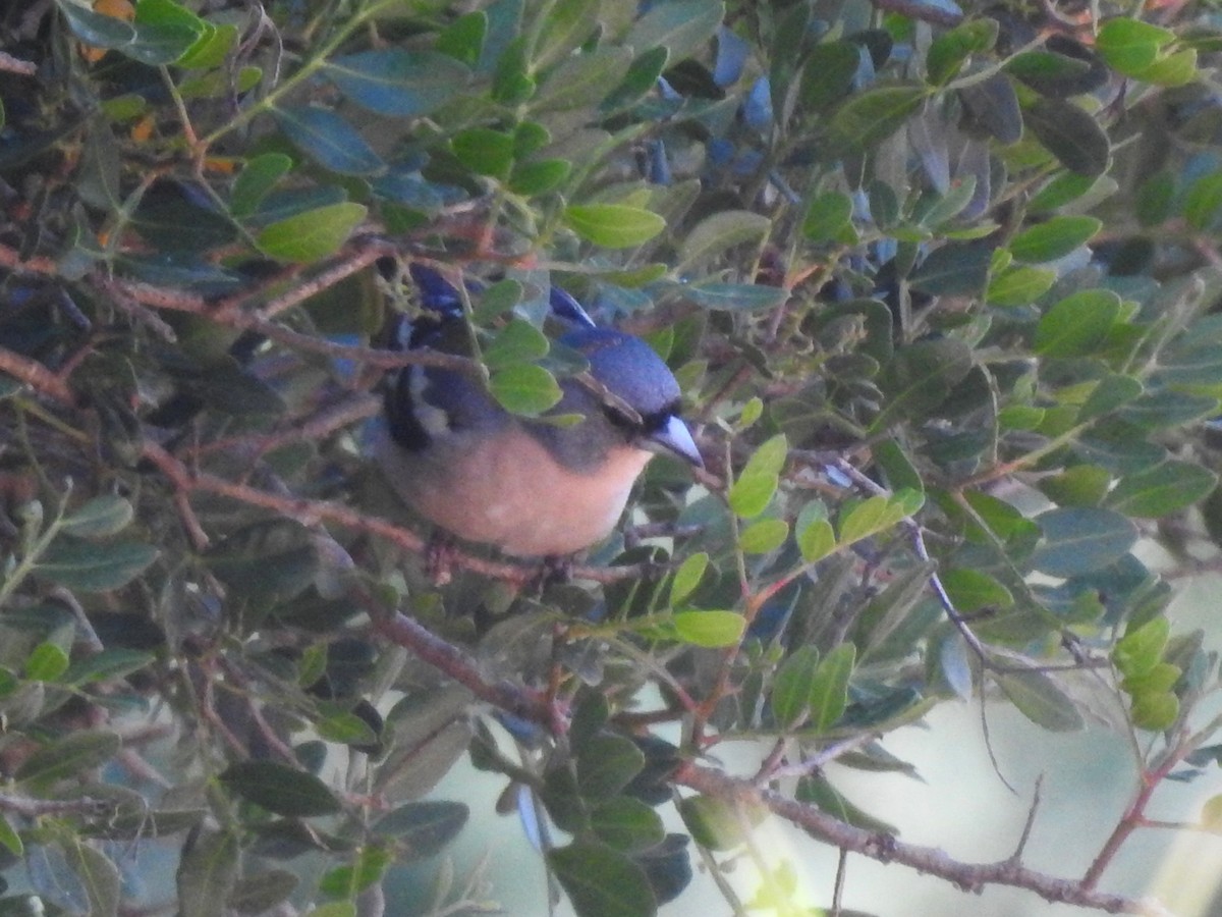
[request] What width must the gripper clear to close on the bird near (525,452), in centimeters?
[reply] 7.2 cm.
